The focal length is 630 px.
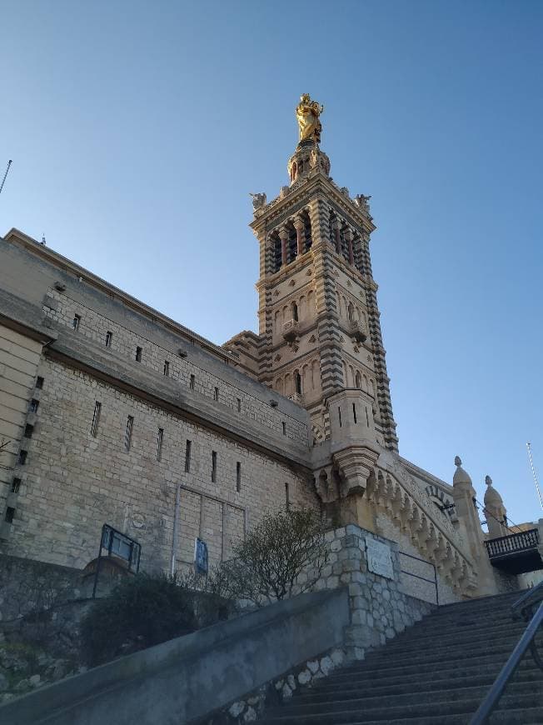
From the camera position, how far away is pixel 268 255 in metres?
38.2

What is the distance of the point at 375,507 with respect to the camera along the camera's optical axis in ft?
74.0

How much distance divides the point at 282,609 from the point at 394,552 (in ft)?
11.4

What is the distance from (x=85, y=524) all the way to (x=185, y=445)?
4.58 m

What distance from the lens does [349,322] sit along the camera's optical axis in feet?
109

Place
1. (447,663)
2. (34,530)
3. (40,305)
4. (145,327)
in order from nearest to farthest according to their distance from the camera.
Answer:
1. (447,663)
2. (34,530)
3. (40,305)
4. (145,327)

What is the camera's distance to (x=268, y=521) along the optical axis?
1683cm

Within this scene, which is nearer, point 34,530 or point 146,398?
point 34,530

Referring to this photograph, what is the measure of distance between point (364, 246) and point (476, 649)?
109ft

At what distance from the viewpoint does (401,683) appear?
7477mm

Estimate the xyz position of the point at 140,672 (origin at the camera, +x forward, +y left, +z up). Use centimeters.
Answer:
(661, 137, -323)

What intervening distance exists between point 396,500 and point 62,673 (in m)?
14.5

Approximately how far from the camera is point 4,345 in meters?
14.9

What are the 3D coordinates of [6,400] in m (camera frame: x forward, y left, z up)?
(14.24, 5.97, -0.85)

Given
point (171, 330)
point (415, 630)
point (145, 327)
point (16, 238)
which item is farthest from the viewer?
point (171, 330)

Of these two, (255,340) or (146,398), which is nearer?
(146,398)

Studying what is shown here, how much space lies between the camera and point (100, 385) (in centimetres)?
1723

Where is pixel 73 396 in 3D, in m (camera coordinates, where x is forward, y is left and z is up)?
(16.34, 5.10, -0.87)

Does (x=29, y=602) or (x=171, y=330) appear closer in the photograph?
(x=29, y=602)

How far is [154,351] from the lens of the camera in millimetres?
19719

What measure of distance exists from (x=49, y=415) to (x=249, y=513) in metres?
7.25

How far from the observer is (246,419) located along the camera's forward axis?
21797 millimetres

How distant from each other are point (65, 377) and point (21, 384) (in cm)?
172
